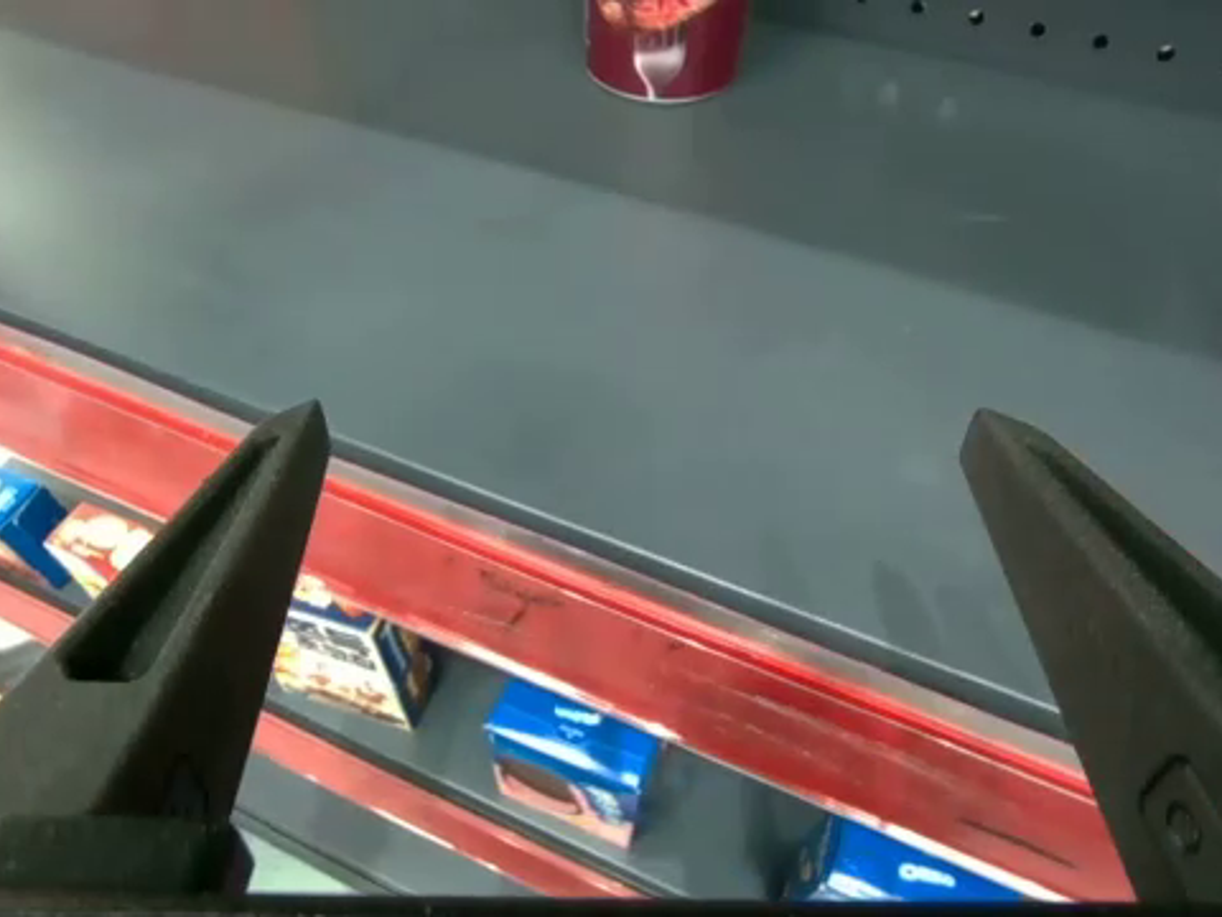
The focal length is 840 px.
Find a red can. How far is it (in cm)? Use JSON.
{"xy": [660, 42], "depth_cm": 33.7}
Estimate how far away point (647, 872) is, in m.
0.521
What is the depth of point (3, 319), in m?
0.273
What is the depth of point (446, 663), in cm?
57.8
